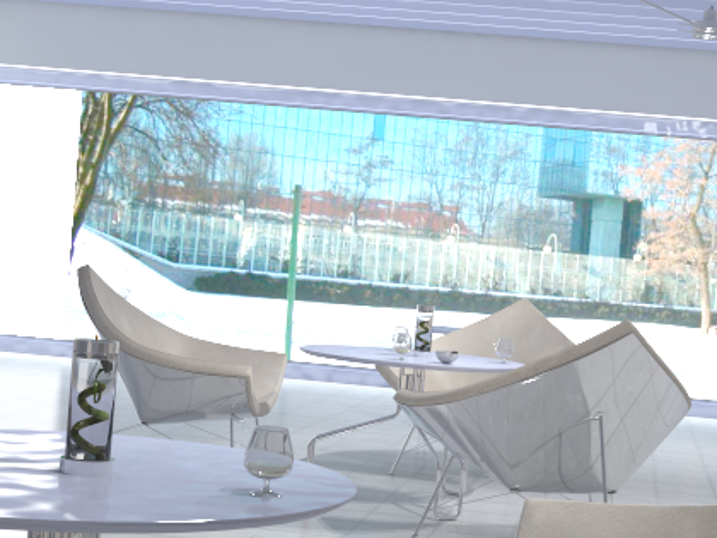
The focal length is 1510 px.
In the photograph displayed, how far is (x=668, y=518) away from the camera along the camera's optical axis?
258cm

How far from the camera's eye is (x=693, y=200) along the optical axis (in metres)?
11.7

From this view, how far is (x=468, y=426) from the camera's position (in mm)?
4452

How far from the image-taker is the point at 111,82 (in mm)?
10860

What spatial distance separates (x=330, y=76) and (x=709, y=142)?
10.5 ft

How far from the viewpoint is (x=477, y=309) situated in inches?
473

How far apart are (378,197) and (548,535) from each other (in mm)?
9654

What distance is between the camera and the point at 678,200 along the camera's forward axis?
38.5ft

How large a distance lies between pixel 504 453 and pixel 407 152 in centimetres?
782

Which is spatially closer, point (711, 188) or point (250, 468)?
point (250, 468)

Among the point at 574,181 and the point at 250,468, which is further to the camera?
the point at 574,181

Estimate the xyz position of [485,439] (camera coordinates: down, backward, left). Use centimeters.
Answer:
(51, -445, -38)

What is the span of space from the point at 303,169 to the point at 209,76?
1869 mm

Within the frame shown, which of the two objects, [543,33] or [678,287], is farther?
[678,287]

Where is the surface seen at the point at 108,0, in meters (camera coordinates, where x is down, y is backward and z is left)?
(-1.84, -10.69, 1.70)

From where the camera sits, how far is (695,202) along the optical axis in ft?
38.4

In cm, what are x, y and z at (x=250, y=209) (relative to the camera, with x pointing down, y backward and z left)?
(-48, -1236, 86)

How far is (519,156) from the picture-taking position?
39.3ft

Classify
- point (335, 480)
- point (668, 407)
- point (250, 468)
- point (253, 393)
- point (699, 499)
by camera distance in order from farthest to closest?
point (699, 499) > point (253, 393) > point (668, 407) > point (335, 480) > point (250, 468)

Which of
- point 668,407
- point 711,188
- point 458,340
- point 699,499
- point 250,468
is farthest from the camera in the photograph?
point 711,188

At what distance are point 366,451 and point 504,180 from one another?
5462 mm

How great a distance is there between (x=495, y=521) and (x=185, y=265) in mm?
7545

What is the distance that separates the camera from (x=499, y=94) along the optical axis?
33.5 ft
